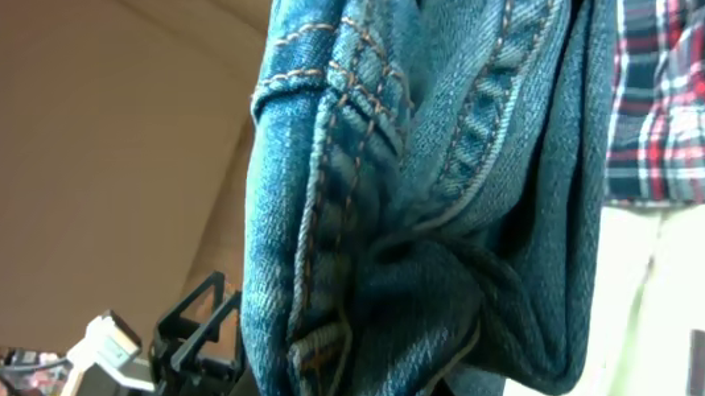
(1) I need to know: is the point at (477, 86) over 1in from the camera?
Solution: yes
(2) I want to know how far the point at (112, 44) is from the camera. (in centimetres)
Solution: 82.5cm
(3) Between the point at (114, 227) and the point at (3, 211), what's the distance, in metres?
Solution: 0.181m
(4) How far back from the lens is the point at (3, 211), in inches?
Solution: 29.5in
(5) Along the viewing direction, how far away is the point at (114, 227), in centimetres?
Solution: 86.0cm
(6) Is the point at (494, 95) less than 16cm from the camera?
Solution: yes
